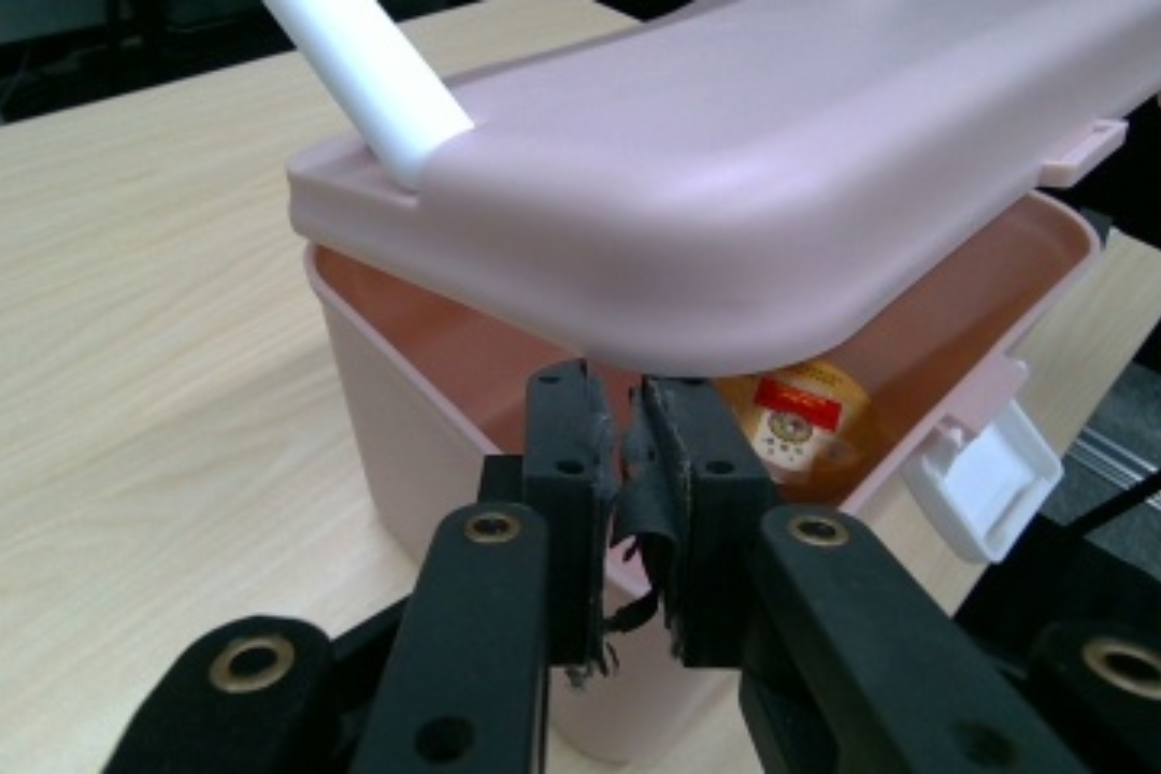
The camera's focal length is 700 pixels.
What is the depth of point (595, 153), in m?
0.100
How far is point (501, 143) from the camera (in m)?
0.120
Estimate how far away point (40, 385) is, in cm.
31.7
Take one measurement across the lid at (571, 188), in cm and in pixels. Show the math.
True size ≈ 17.2 cm
Endpoints: (291, 188), (1030, 188)
Size in pixels = 1030 - 291 = 739 px
